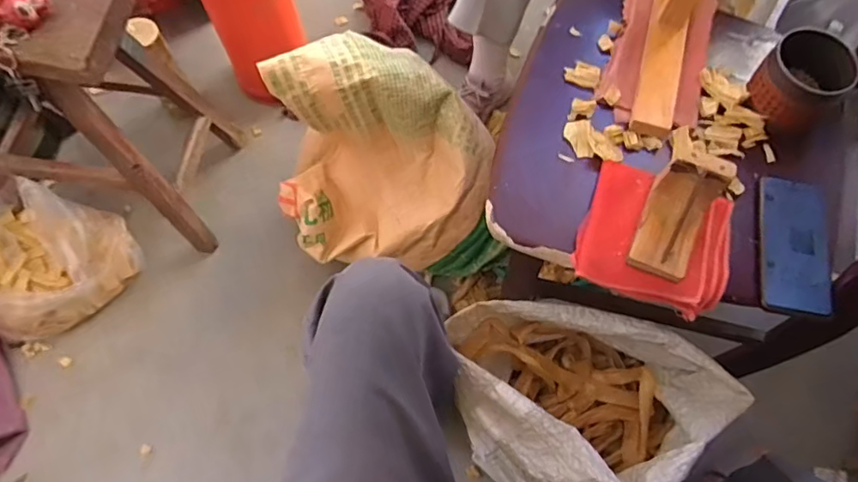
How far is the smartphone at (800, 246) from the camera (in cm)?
59.8
